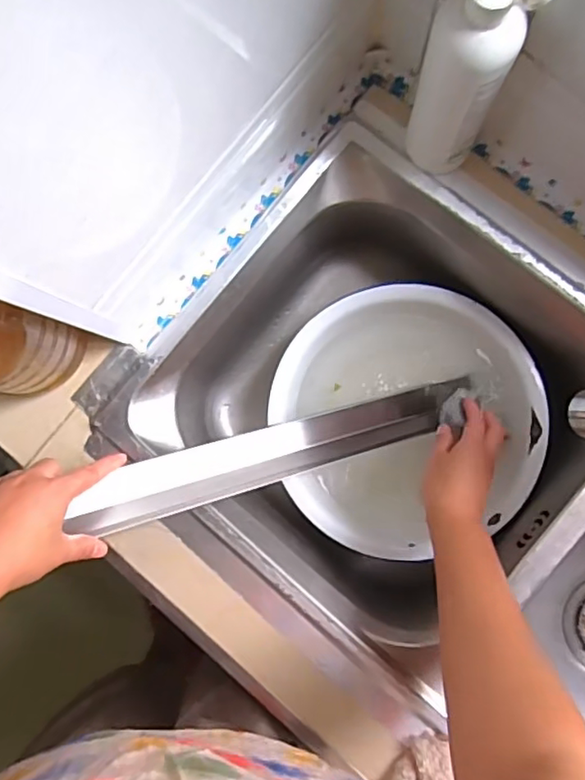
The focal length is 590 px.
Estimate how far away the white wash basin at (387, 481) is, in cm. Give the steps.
Edge pixels: (267, 423), (550, 423)
Physical size ≈ 32.2 cm
Apparent size = 550 − 267 = 283 px
Depth = focal length × physical size ÷ apparent size = 590 × 32.2 ÷ 283 = 67.1 cm
